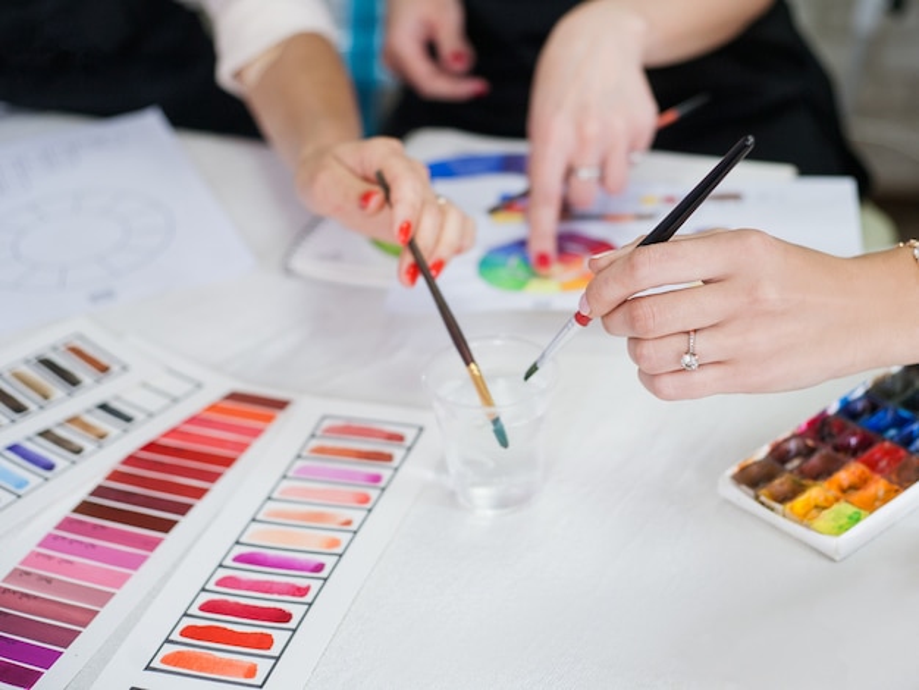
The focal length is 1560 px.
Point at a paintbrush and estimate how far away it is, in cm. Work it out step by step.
Position in the image: (452, 329)
Endpoints: (379, 171), (505, 447)
Size in the image = √((505 - 379)² + (447 - 171)²) = 303 px
Real size ≈ 15.6 cm
Distance from the camera = focal length · real size / size in the image = 1560 · 15.6 / 303 = 80.3 cm
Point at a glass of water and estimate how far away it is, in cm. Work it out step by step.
Position in the image: (476, 426)
Endpoints: (488, 338), (498, 510)
Size in the image = √((498 - 488)² + (510 - 338)²) = 172 px
Real size ≈ 8.8 cm
Distance from the camera = focal length · real size / size in the image = 1560 · 8.8 / 172 = 79.8 cm
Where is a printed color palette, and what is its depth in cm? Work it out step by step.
Position in the image: (285, 554)
Endpoints: (191, 677), (382, 422)
Size in the image = √((382 - 191)² + (677 - 422)²) = 319 px
Real size ≈ 15.8 cm
Distance from the camera = focal length · real size / size in the image = 1560 · 15.8 / 319 = 77.3 cm
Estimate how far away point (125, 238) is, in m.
1.031
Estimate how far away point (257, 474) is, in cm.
82.2
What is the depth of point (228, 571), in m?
0.767
